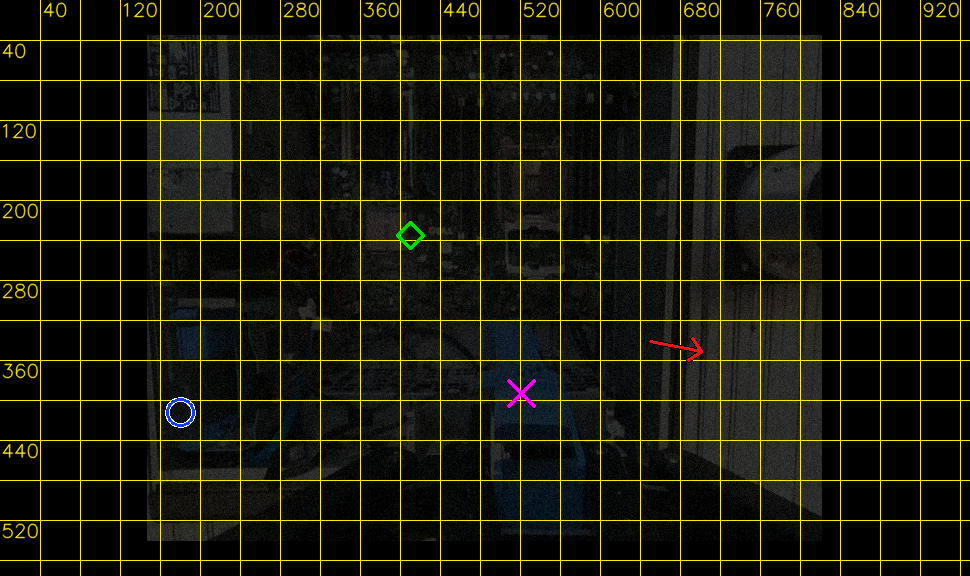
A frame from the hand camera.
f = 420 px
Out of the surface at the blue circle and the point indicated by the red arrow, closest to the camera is the surface at the blue circle.
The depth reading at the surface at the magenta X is 11.6cm.
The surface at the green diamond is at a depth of 46.6cm.
